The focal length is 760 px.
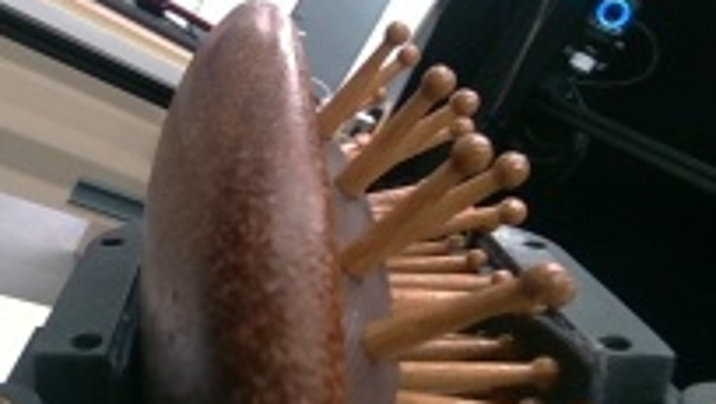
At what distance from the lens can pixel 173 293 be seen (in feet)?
0.240

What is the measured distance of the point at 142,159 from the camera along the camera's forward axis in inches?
64.11

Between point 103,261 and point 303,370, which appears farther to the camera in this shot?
point 103,261

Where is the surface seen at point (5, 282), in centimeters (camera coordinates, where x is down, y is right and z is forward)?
(20.4, -89.8, 182.5)

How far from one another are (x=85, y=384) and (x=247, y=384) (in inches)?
0.87

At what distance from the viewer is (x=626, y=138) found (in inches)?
58.77

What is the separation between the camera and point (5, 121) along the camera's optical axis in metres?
1.423

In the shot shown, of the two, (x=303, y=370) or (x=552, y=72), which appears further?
(x=552, y=72)

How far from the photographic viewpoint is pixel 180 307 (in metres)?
0.071

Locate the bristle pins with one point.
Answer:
(451,328)

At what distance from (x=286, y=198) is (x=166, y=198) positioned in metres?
0.015

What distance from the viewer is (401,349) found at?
86mm

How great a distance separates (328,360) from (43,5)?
145.3cm

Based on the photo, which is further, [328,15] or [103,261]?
[328,15]

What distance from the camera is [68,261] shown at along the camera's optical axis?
215.9cm

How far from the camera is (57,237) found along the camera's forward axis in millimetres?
2268

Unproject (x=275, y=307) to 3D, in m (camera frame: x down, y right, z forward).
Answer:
(0.009, -0.007, 0.067)

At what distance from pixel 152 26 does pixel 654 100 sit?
3.394 feet
